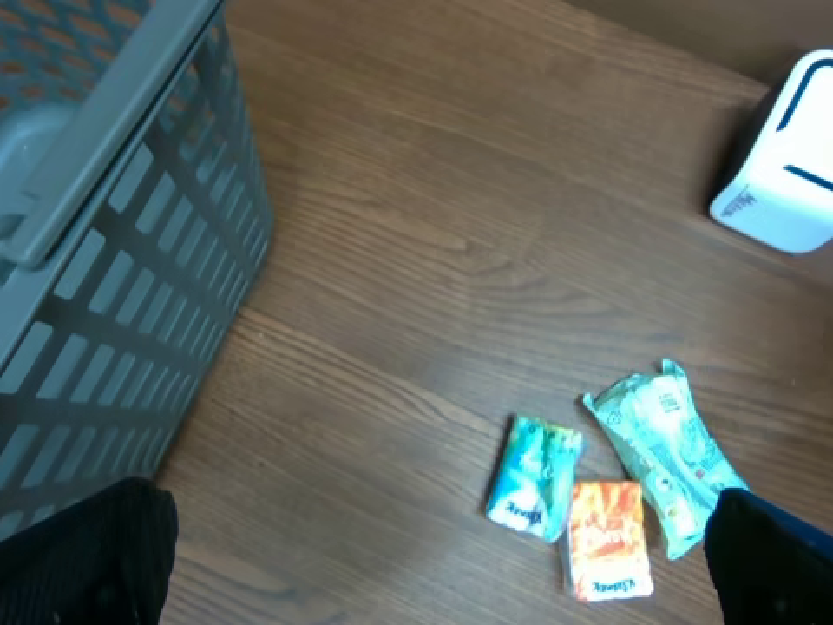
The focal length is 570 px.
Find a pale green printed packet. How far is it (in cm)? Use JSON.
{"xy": [644, 410], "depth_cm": 40.5}
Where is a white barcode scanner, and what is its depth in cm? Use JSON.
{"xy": [802, 176], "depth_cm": 40.9}
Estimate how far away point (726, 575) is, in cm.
9.1
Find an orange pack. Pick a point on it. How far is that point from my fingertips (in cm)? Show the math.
Where the fingertips would meet: pixel (430, 514), depth ≈ 9.5 cm
Orange pack: pixel (604, 539), depth ≈ 37.9 cm
Forward = object depth − fingertip depth = 37.9 − 9.5 = 28.4 cm
Right of the fingertips ≈ 11.5 cm
Down from the fingertips ≈ 11.7 cm
Straight-line distance = √(forward² + right² + down²) = √(28.4² + 11.5² + 11.7²) = 32.8 cm
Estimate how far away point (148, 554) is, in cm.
9.2
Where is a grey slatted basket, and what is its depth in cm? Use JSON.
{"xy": [77, 216], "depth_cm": 16.2}
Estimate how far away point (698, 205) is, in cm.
47.2
